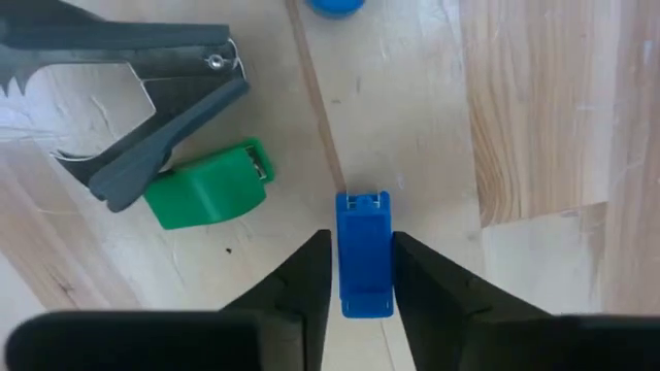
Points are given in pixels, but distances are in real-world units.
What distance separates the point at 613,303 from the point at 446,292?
115 millimetres

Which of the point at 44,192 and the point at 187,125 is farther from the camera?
the point at 44,192

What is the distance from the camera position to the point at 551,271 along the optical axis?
127 mm

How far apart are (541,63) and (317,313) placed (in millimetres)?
95

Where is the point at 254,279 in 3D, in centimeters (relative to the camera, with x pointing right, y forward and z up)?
(-3.0, 13.1, -3.6)

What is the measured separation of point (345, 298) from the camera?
10.2 cm

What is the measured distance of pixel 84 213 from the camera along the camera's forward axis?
0.397 ft

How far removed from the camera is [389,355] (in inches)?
5.74

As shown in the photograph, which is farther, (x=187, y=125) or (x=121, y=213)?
(x=121, y=213)

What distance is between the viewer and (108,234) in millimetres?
124

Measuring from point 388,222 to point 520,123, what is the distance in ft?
0.17

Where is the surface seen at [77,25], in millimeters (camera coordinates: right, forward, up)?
(-58, 77, 37)

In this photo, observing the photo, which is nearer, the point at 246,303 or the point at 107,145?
the point at 246,303

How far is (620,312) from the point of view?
0.441 feet

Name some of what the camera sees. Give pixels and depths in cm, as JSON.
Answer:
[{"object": "grey-jawed stapler remover", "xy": [176, 96], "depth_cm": 9.0}, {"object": "small blue stapler", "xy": [363, 253], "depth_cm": 10.2}]

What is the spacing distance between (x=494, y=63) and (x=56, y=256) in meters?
0.17

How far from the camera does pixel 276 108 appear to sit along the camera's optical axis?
0.346 feet

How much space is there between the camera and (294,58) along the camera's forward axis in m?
0.10
